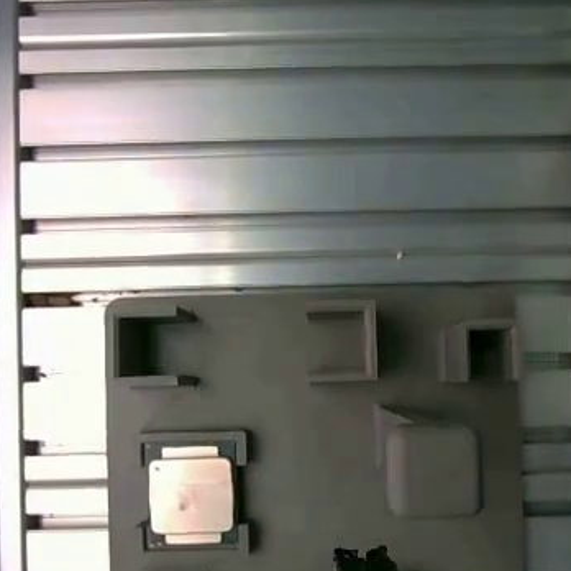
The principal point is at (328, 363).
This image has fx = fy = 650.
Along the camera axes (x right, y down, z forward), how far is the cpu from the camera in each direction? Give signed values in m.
(-0.069, 0.066, 0.326)
